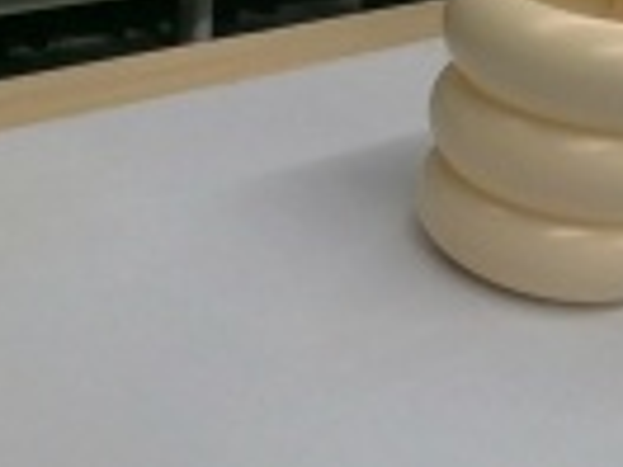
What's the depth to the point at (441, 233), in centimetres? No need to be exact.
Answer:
That's 37 centimetres.
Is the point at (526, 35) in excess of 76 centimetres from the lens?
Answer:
No.
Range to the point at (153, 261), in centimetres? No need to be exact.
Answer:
Its depth is about 36 centimetres.
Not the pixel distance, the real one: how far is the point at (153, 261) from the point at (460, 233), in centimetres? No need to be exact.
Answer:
About 11 centimetres apart.
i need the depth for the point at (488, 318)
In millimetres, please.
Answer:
Somewhere near 348 millimetres.
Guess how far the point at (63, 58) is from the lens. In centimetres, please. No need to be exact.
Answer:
Estimated at 219 centimetres.
